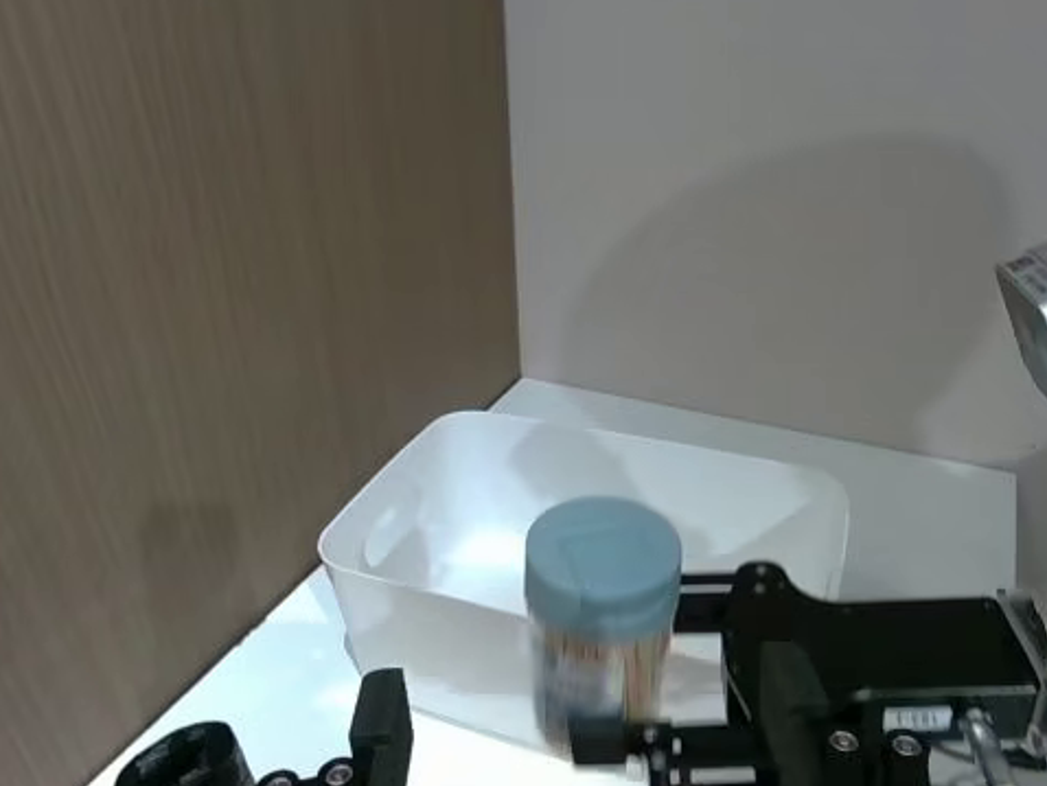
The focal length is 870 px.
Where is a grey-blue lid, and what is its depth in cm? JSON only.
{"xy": [601, 555], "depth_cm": 27.1}
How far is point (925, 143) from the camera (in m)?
0.683
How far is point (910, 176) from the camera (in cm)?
69.9
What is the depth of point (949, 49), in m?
0.647
